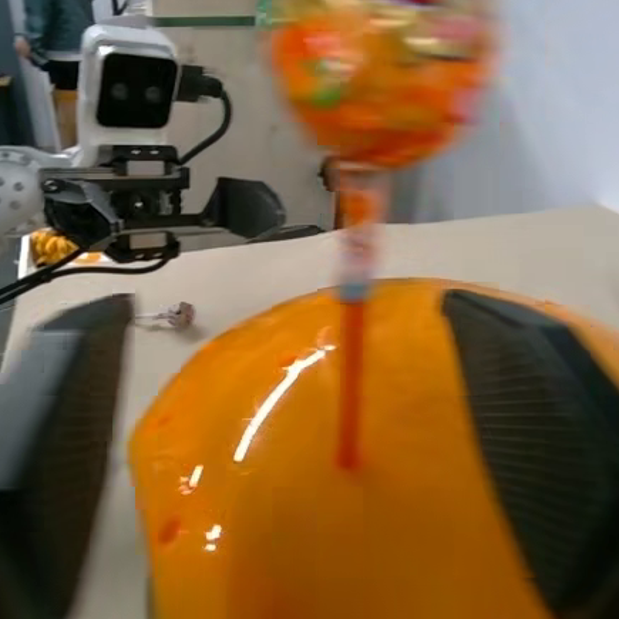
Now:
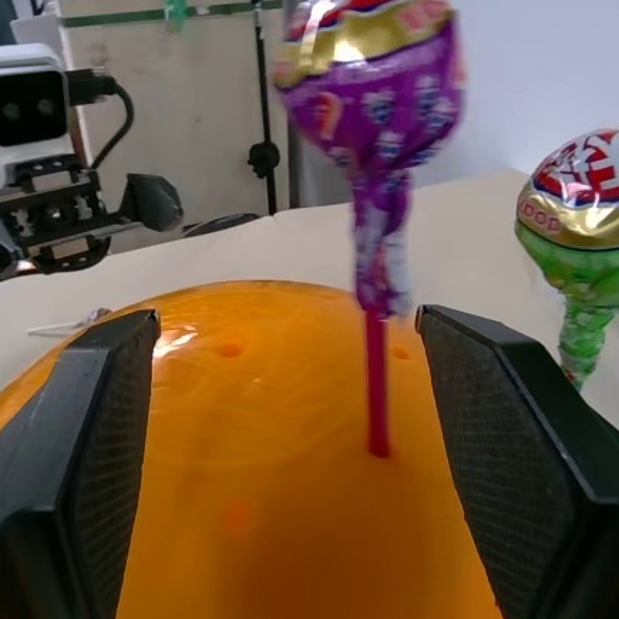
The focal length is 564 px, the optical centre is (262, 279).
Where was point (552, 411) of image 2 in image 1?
on the gripper
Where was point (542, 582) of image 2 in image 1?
on the gripper
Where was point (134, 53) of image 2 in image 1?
[219, 57]
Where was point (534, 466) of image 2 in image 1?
on the gripper
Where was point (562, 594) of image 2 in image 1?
on the gripper
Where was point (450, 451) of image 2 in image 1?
on the gripper
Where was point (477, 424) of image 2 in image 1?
on the gripper
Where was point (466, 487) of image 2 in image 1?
on the gripper
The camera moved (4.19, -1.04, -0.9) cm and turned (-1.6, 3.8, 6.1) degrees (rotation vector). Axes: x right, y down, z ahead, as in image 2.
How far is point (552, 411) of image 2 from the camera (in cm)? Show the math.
In image 1: it moves with the camera, so can't triangulate
Depth ≈ 6.5 cm
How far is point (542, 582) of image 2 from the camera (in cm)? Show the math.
In image 1: it moves with the camera, so can't triangulate
Depth ≈ 6.2 cm
